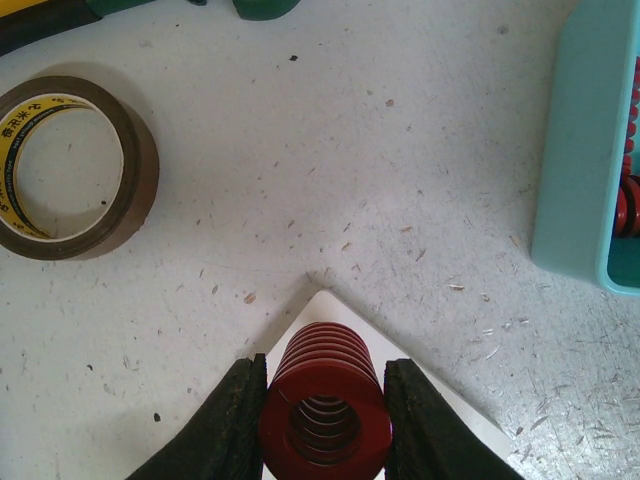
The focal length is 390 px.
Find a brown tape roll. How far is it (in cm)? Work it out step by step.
Position in the image: (43, 97)
Edges: (79, 78), (79, 258)
Size in the image = 258 - 78 = 180 px
Physical size ≈ 9.6 cm
Distance = focal length × physical size / size in the image = 390 × 9.6 / 180 = 20.8 cm
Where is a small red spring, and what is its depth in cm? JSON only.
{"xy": [325, 424], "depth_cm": 9.7}
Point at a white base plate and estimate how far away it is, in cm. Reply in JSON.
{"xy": [325, 307], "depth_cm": 20.7}
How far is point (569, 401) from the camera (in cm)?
19.6
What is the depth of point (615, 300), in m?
0.196
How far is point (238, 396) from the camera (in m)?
0.074
